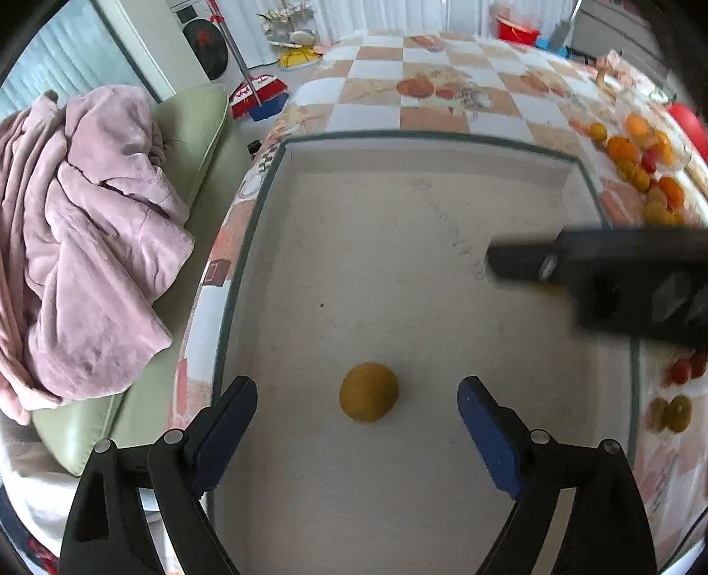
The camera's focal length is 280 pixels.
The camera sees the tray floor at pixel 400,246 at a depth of 15.8 cm.
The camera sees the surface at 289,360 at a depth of 14.4 cm.
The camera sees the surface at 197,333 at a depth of 16.0 cm.
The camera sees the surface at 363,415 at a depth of 11.0 cm.
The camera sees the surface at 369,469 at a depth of 11.5 cm.
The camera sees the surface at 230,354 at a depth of 12.2 cm.
